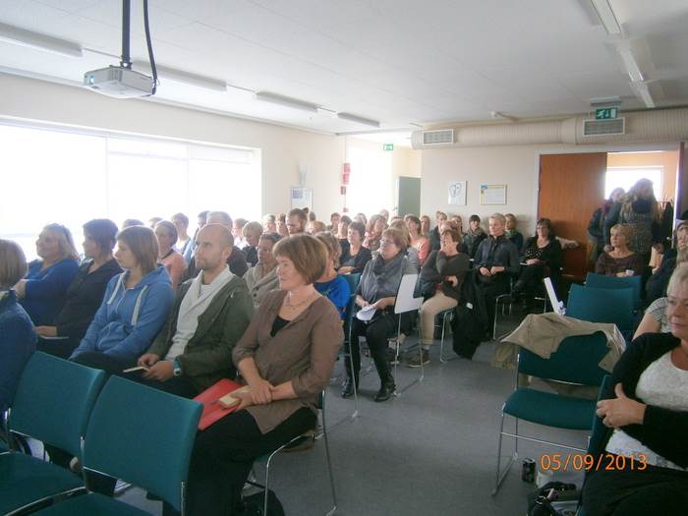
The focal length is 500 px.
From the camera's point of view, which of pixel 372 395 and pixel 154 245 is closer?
pixel 154 245

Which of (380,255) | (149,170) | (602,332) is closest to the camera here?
(602,332)

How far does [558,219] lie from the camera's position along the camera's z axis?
8359 mm

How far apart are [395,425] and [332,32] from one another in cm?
319

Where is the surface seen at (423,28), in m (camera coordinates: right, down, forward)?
(0.65, -1.88, 4.11)

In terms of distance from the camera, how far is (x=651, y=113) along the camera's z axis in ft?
23.6

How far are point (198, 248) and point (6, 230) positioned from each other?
4.78 m

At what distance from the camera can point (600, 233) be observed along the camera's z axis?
25.0ft

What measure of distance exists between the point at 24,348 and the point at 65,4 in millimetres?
2801

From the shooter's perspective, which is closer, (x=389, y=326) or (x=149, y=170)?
(x=389, y=326)

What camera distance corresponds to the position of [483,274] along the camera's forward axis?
612 centimetres

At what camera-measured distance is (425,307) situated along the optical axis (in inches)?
190

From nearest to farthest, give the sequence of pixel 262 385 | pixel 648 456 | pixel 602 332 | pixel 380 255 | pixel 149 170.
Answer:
pixel 648 456, pixel 262 385, pixel 602 332, pixel 380 255, pixel 149 170

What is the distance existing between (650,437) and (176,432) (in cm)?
162

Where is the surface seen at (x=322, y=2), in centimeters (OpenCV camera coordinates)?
(-15, -183, 358)

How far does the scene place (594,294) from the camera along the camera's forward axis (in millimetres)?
3949

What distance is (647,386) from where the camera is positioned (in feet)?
6.14

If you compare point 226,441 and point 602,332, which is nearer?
point 226,441

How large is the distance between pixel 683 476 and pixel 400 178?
999 centimetres

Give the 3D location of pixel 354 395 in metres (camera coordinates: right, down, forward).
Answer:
(0.08, 1.07, 3.92)

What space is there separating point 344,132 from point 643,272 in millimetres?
6623

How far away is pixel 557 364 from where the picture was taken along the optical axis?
2.70m

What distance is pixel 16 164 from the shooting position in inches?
242
